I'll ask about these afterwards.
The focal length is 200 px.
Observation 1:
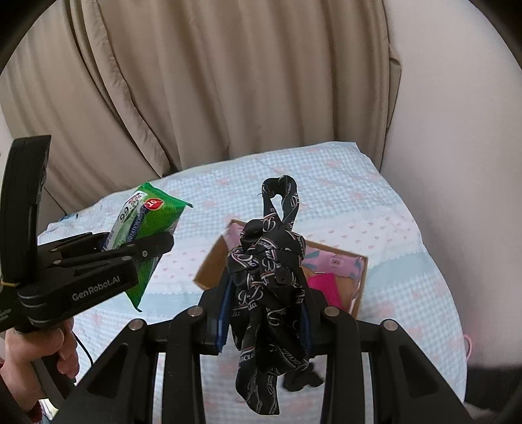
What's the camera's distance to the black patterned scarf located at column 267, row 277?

About 9.0 centimetres.

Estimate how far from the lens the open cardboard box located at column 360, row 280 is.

About 31.9 centimetres.

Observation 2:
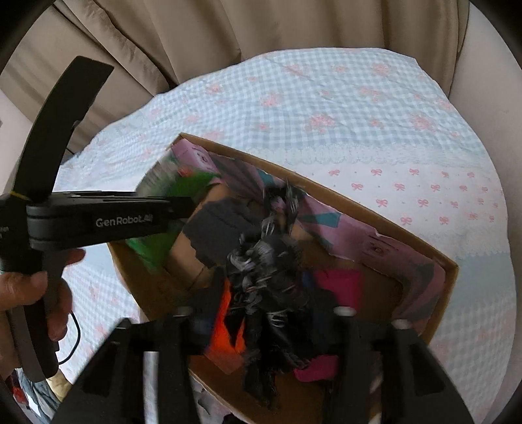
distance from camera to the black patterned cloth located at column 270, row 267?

About 9.6 centimetres.

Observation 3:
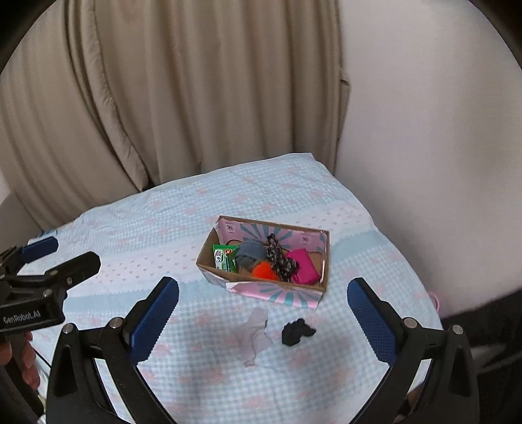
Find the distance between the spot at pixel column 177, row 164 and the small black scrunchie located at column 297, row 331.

About 88.2 centimetres.

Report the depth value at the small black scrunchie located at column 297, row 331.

About 39.4 centimetres.

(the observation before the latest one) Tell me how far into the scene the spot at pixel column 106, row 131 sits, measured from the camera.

About 65.7 centimetres.

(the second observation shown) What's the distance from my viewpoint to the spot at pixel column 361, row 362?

About 4.7 centimetres.

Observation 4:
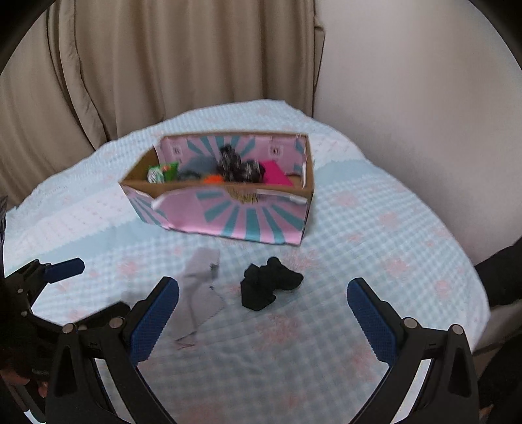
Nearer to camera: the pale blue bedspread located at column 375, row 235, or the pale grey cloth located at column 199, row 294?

The pale grey cloth.

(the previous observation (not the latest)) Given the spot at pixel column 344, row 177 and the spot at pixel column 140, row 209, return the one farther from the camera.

The spot at pixel column 344, row 177.

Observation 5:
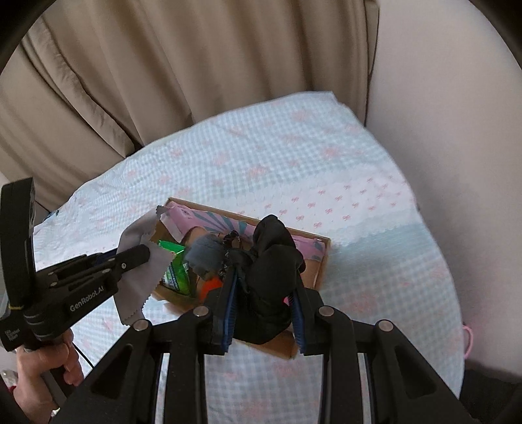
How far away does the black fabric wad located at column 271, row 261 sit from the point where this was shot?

About 10.2 centimetres.

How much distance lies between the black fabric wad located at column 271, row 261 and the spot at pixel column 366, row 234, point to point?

About 30.7 centimetres.

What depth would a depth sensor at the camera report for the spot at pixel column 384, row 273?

About 30.0 centimetres.

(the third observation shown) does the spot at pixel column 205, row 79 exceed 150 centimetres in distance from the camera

No.

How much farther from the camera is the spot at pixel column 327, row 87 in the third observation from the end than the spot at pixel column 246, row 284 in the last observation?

68.5 centimetres.

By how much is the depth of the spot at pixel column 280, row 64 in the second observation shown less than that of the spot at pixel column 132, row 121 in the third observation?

36.9 centimetres.

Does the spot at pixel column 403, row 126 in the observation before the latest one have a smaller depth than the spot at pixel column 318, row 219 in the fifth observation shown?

No.

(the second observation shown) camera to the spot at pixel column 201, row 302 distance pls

About 8.1 centimetres.

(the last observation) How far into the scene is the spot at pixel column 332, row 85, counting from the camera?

About 62.2 centimetres.

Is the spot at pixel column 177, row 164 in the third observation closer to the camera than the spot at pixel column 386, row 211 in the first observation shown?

No.

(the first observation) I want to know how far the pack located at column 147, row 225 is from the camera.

About 14.3 centimetres.

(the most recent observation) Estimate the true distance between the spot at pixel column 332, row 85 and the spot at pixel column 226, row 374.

About 94.5 centimetres.

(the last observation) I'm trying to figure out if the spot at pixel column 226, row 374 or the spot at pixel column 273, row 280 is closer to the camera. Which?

The spot at pixel column 273, row 280.

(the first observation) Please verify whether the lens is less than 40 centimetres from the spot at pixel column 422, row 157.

No.

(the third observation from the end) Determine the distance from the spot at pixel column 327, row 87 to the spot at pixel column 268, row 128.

About 37.5 centimetres.

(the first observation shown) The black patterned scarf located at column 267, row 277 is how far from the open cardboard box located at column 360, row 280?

About 29.8 centimetres.

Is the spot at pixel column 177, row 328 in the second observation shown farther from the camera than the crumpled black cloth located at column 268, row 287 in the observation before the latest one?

No.

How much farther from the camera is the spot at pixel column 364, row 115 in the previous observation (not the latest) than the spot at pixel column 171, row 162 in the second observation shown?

36.5 centimetres.

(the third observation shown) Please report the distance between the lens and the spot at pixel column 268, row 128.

About 91.2 centimetres.

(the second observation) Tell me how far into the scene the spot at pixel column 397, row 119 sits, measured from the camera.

About 24.8 centimetres.

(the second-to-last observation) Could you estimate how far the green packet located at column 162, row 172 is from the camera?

About 32.0 centimetres.

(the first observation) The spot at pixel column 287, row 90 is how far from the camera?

About 63.7 centimetres.

